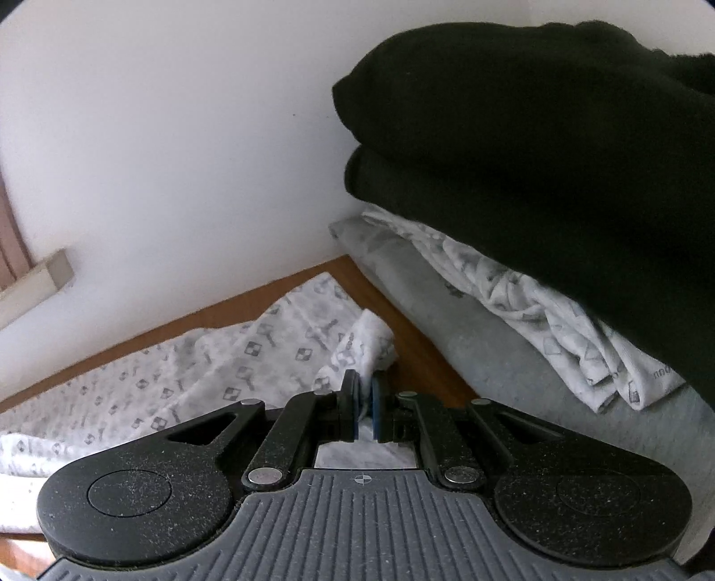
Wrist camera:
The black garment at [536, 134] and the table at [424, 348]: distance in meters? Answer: 0.127 metres
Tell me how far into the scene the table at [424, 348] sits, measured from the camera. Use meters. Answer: 0.186 metres
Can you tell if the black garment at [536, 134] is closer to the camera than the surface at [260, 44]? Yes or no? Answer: Yes
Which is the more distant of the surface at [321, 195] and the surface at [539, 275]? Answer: The surface at [321, 195]
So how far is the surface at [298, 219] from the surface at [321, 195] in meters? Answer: 0.029 metres
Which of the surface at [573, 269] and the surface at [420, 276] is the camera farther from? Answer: The surface at [420, 276]
